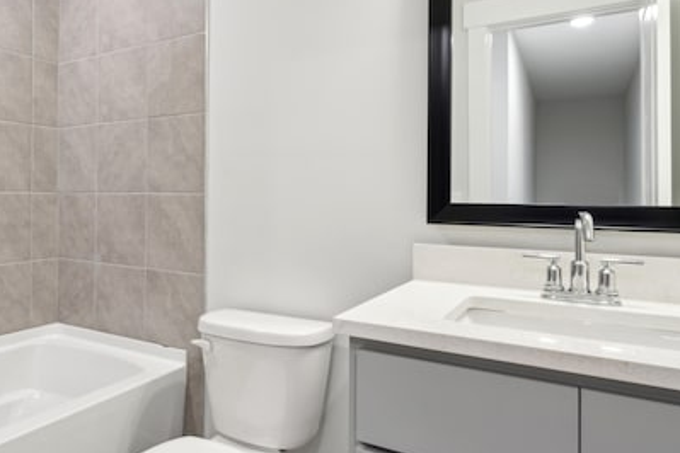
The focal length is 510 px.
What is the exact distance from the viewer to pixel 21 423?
135cm

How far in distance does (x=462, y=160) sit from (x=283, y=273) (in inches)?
27.4

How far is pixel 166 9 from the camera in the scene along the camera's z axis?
194 centimetres

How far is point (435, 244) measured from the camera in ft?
5.05

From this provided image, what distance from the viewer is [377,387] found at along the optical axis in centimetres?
101

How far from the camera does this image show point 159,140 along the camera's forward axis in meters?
1.97

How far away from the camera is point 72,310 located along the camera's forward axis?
7.35 ft

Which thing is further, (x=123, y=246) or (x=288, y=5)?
(x=123, y=246)

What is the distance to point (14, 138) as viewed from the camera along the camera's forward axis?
2044mm

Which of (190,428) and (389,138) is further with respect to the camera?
(190,428)

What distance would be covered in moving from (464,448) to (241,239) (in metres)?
1.12

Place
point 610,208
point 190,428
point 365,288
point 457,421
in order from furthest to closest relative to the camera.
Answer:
point 190,428 → point 365,288 → point 610,208 → point 457,421

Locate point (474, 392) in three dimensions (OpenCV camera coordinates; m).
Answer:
(0.22, 0.28, 0.94)

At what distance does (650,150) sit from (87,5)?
219 cm

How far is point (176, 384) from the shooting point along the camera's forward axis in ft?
6.20

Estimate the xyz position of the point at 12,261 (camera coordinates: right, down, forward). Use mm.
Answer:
(-1432, 155, 2058)

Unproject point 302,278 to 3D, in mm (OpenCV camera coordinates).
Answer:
(-136, 175, 1749)

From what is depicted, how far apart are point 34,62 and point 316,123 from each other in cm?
142

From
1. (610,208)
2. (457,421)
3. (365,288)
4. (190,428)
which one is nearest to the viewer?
(457,421)

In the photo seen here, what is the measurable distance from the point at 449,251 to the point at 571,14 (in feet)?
2.26

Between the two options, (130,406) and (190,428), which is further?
(190,428)

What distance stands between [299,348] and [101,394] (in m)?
0.67

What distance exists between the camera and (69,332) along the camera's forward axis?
2.21 m
